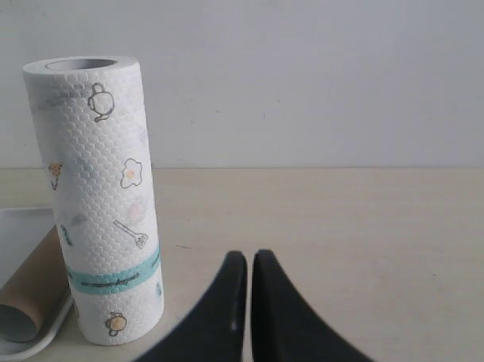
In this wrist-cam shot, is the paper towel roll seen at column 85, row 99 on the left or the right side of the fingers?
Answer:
left
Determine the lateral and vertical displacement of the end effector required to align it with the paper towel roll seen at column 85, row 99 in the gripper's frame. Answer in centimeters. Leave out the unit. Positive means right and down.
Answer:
-11.4, -2.5
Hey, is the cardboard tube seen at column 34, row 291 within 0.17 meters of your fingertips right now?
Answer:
no
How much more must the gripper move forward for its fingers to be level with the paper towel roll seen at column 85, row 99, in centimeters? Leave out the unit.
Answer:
17.4
